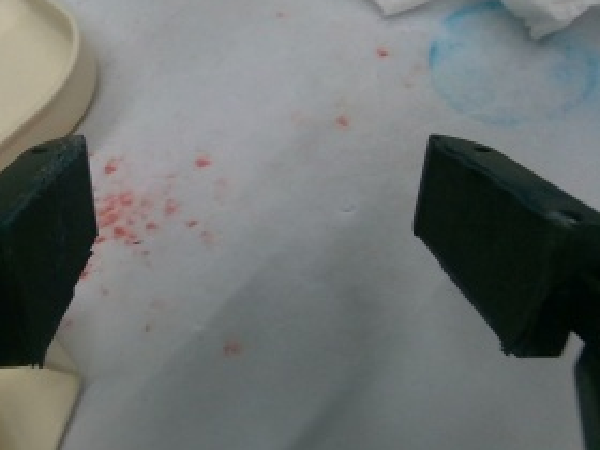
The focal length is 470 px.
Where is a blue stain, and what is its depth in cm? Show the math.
Position in the image: (511, 80)
Edges: (437, 37), (580, 104)
Size in the image = sqrt((580 - 437)^2 + (104 - 37)^2) = 158 px
True size: about 4.5 cm
Distance from the camera = focal length * true size / size in the image = 470 * 4.5 / 158 = 13.4 cm
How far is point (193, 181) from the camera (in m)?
0.147
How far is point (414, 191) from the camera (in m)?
0.129
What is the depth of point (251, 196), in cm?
14.0
